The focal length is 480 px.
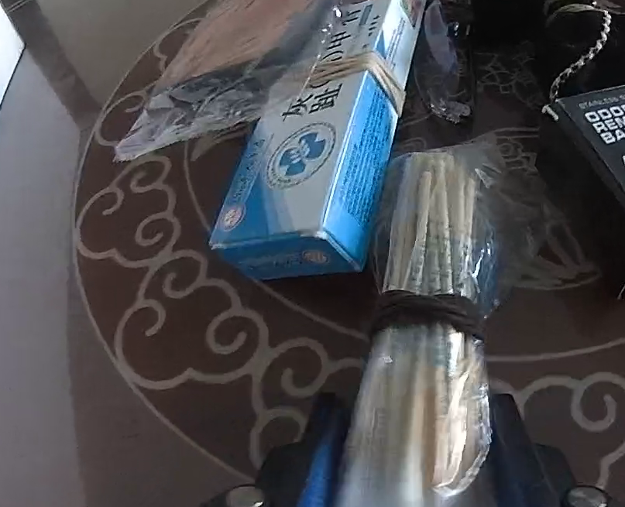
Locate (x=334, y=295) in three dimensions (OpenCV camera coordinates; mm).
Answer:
(7, 12, 140)

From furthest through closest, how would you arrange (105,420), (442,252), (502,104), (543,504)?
(502,104) > (105,420) > (442,252) > (543,504)

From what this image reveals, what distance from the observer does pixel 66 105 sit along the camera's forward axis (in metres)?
0.22

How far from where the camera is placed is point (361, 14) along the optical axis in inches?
6.27

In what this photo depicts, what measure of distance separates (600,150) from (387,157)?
0.06m

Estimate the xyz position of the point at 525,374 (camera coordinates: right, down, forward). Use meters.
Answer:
(0.057, 0.033, 0.117)

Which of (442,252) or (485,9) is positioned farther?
(485,9)

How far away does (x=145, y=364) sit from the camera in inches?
5.60

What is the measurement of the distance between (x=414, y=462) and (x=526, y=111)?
0.442ft

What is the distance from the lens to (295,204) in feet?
0.41

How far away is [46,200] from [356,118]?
0.474ft

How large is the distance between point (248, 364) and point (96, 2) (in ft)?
0.96

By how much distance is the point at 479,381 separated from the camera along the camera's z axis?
100 mm

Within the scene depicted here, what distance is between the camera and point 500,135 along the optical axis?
15.7 centimetres

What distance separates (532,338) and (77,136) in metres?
0.21

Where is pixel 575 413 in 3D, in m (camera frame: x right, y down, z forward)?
(0.069, 0.043, 0.109)

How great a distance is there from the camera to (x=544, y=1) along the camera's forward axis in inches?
6.26

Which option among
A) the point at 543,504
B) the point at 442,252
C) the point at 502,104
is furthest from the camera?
the point at 502,104

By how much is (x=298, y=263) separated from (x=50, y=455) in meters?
0.11

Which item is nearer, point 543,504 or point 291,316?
point 543,504

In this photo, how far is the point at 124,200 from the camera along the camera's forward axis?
6.95 inches

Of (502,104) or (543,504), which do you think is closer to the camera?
(543,504)

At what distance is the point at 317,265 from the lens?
12.9 centimetres
